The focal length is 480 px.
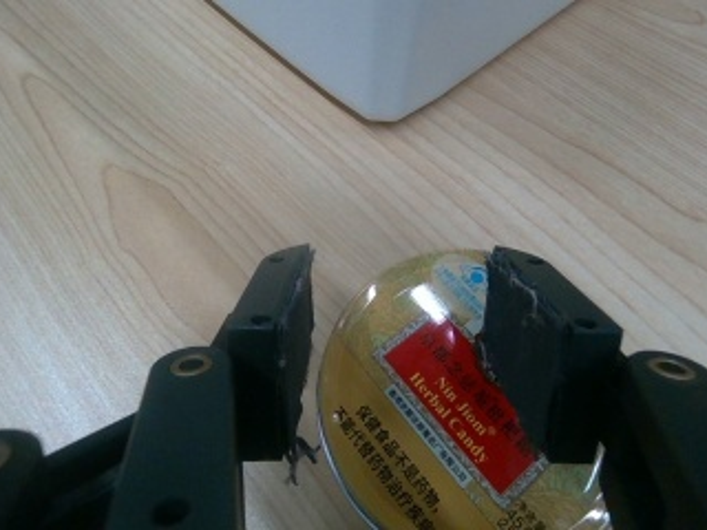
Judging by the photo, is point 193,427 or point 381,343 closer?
point 193,427

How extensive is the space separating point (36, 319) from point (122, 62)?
10.5cm

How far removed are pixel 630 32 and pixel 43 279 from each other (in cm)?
23.6

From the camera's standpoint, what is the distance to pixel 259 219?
15.2 centimetres

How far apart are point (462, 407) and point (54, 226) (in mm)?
133

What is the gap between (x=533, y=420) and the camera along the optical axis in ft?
0.258

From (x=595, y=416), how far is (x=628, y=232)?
9.9cm

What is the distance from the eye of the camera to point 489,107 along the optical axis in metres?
0.175

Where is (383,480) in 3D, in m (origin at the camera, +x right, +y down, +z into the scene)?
(0.006, 0.043, 0.096)

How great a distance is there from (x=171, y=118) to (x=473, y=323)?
12.9 centimetres

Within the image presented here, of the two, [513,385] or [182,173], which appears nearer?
[513,385]

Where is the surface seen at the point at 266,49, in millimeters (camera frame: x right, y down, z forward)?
(-34, -85, 188)

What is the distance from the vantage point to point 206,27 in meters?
0.193

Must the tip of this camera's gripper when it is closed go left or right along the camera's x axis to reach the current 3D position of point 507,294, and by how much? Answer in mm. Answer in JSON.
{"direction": "right", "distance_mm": 19}

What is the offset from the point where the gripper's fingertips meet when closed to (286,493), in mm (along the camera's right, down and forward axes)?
(-25, 49, 3)

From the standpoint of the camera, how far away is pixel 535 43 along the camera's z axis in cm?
19.2

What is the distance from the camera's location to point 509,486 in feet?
0.312

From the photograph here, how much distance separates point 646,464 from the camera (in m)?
0.060

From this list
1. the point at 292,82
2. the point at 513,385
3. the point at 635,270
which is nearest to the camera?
the point at 513,385

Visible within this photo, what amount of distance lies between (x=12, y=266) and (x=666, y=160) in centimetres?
21.5

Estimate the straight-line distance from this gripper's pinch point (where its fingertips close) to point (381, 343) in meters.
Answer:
0.012

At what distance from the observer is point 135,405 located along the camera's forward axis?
125 millimetres

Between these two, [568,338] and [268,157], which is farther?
[268,157]

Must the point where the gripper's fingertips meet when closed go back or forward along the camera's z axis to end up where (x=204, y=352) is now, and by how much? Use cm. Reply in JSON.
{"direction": "back", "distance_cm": 4.1}

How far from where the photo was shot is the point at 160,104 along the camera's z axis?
17.4 centimetres

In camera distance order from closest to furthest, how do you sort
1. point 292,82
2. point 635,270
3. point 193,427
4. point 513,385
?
point 193,427, point 513,385, point 635,270, point 292,82

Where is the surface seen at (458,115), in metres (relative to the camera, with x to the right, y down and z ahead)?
(0.038, -0.054, 0.173)
